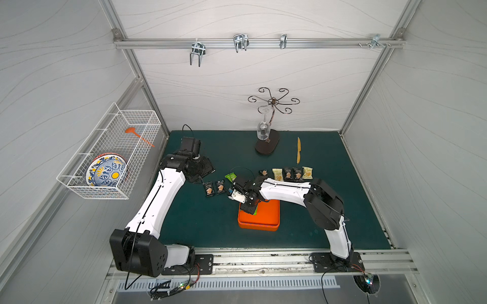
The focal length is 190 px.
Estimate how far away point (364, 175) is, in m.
1.076
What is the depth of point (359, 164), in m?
1.126
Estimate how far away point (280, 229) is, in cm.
83.9
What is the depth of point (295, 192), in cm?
55.2
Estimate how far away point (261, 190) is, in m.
0.639
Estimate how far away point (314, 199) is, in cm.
50.7
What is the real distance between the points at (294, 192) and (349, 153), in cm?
82.5
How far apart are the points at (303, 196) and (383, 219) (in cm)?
68.2
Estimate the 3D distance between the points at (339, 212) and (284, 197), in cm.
16.1
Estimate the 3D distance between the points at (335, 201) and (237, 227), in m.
0.474
